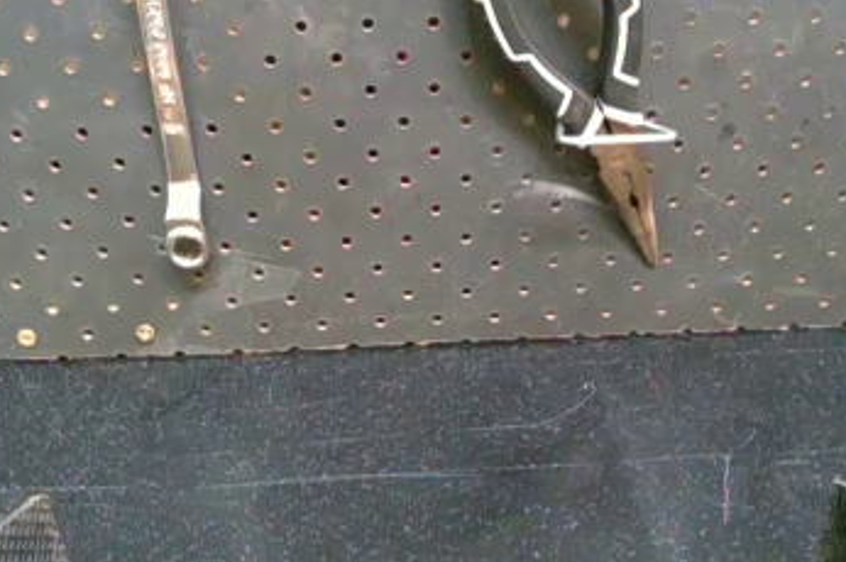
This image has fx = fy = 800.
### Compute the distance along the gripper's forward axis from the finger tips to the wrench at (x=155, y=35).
About 22.5 cm, forward only.

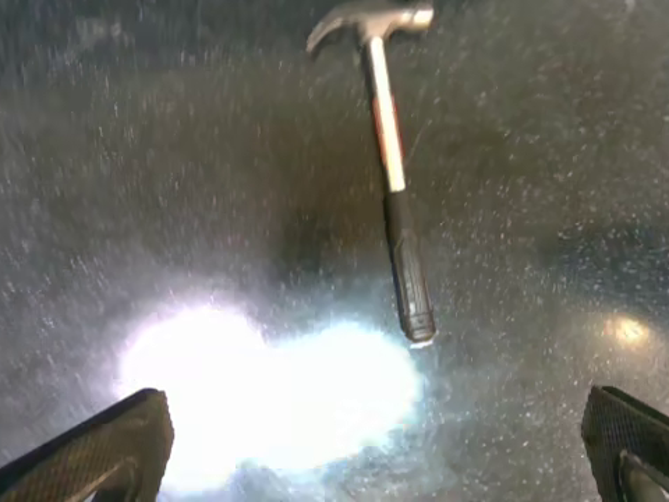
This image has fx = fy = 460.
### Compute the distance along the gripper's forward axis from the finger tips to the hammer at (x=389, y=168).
About 17.2 cm, forward only.

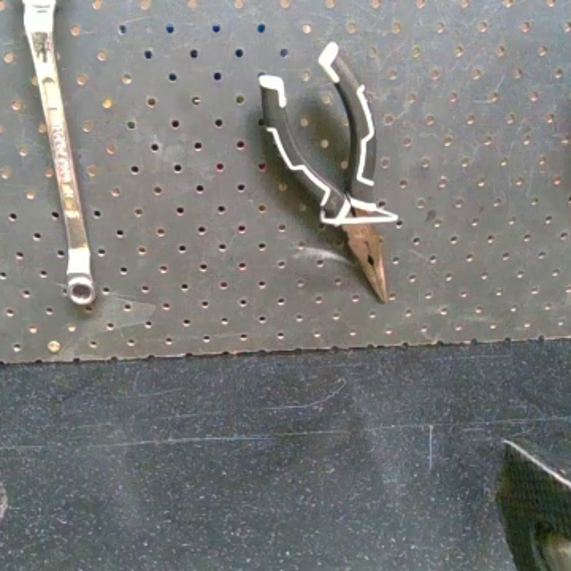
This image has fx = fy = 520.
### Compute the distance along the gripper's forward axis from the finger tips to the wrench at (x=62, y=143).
About 22.5 cm, forward only.

